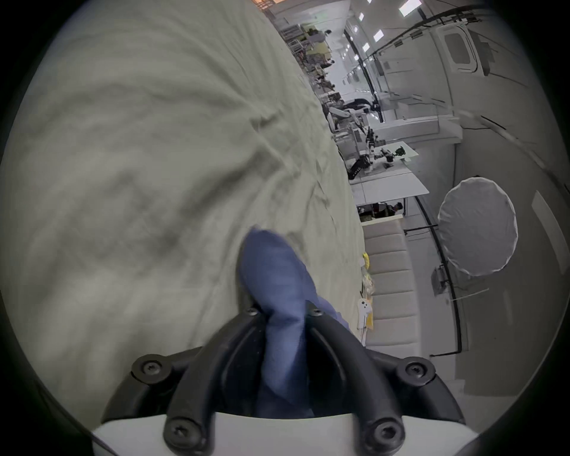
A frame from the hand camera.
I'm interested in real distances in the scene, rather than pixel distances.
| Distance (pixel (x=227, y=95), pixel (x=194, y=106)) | 5.0 cm |
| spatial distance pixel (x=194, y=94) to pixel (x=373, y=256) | 143.4 cm |
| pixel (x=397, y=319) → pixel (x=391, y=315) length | 5.3 cm |
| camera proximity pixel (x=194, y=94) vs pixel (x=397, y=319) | pixel (x=194, y=94) |
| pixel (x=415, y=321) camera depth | 72.1 cm |
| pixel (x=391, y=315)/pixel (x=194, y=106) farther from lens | pixel (x=391, y=315) |
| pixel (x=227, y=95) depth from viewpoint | 12.2 cm |
